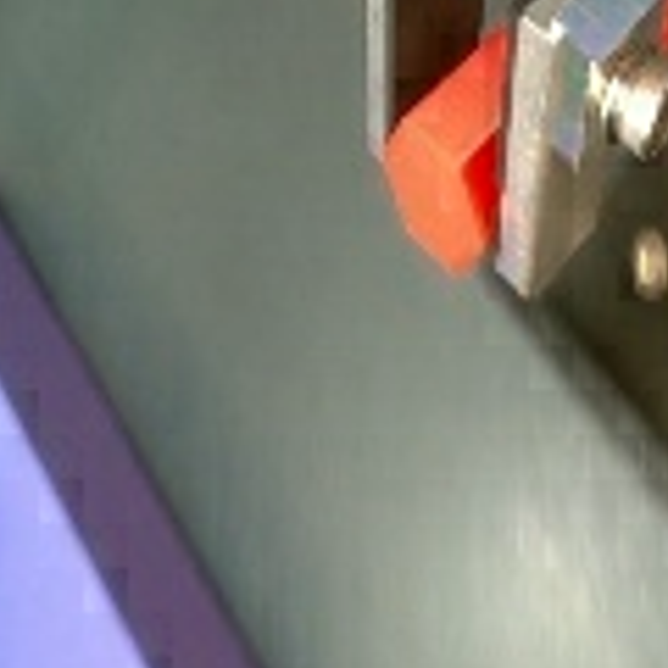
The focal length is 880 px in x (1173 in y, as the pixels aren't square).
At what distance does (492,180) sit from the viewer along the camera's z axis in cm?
14.7

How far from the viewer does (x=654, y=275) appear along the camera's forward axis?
226 millimetres

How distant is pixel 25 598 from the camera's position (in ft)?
0.84

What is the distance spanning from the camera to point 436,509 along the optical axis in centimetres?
25.9

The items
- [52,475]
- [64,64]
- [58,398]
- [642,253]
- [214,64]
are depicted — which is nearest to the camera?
[642,253]

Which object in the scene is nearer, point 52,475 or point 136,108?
point 52,475

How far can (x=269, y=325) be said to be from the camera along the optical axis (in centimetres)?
29.7

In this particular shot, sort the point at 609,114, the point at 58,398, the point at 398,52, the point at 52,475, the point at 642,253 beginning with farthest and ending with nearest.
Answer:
the point at 58,398 > the point at 52,475 > the point at 642,253 > the point at 398,52 > the point at 609,114

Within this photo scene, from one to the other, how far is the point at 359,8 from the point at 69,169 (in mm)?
127

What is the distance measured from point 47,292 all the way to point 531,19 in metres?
0.27

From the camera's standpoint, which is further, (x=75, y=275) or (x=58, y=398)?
(x=75, y=275)

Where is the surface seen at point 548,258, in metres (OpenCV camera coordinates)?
(0.035, -0.009, 0.140)

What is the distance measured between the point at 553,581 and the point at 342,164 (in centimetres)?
12.3

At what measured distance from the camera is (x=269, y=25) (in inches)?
12.44

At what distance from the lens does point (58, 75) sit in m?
0.36

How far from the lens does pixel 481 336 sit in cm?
26.1

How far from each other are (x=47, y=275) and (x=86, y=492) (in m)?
0.10

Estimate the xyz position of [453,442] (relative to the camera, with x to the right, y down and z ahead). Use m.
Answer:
(0.036, 0.024, 0.260)

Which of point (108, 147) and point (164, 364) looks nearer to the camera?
point (164, 364)

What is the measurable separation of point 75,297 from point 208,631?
120mm

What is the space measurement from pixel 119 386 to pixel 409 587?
0.12 metres

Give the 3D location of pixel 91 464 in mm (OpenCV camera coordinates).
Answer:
(-76, 31, 285)

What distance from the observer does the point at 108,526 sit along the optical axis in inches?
10.53
